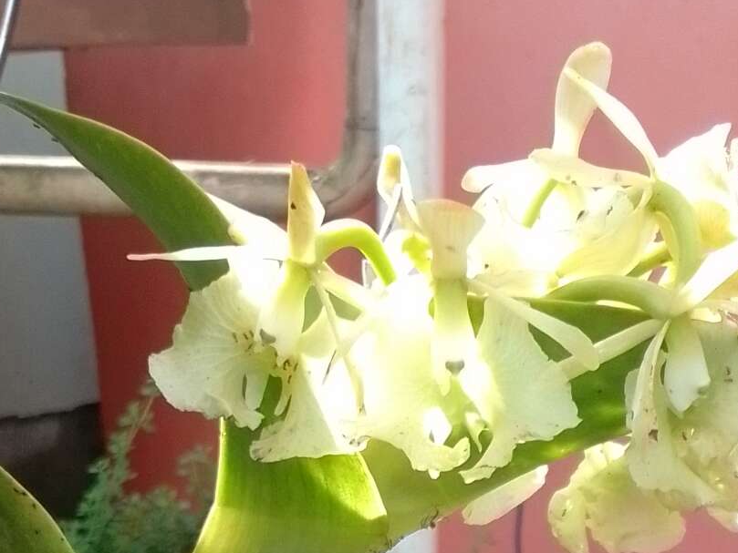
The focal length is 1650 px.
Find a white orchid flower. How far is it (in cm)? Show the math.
Location: (272, 330)
Opposite edges: (254, 449), (306, 173)
Size in the image = √((306 − 254)² + (449 − 173)²) = 281 px
True size ≈ 6.0 cm
Distance from the camera = focal length × true size / size in the image = 1650 × 6.0 / 281 = 35.2 cm
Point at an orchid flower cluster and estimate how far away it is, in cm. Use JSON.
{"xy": [514, 341], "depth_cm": 34.2}
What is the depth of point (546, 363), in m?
0.341
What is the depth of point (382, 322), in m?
0.344
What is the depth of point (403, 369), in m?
0.344
